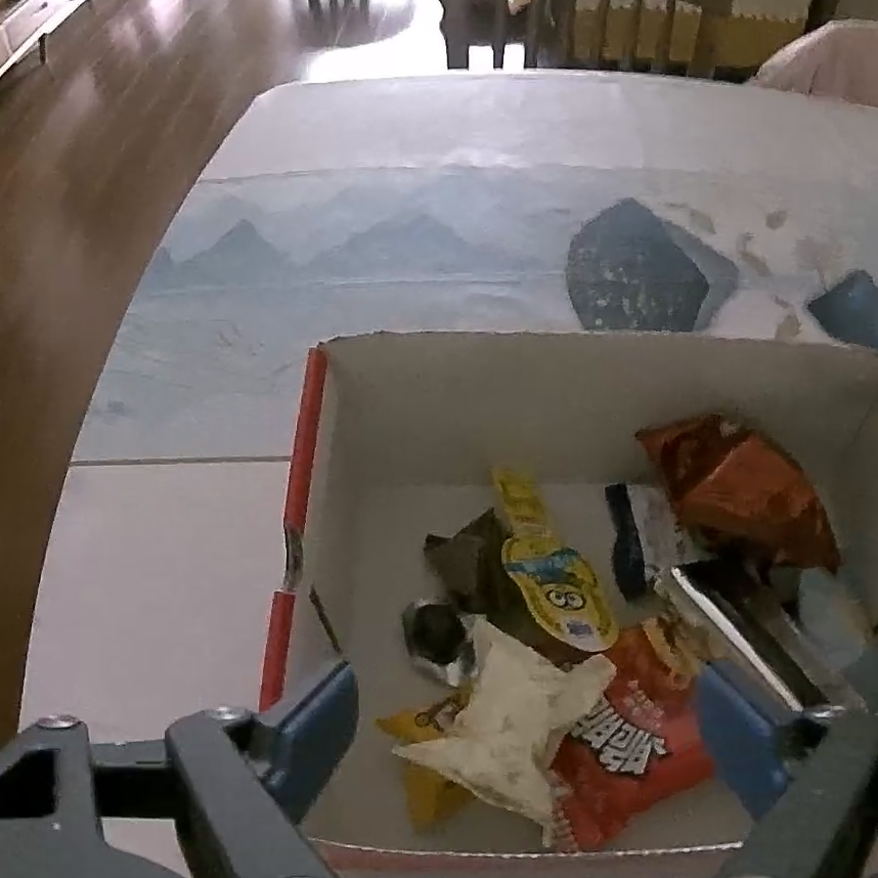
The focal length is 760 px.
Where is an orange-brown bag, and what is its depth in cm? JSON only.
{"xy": [734, 484], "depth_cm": 31.4}
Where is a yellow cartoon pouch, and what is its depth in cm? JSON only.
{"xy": [552, 587], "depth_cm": 33.4}
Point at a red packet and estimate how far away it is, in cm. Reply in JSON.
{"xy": [629, 743], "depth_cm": 30.0}
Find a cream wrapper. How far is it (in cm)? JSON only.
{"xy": [507, 721], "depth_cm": 27.2}
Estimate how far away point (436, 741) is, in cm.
26.9
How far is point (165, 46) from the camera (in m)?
2.28
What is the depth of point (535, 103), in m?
0.64
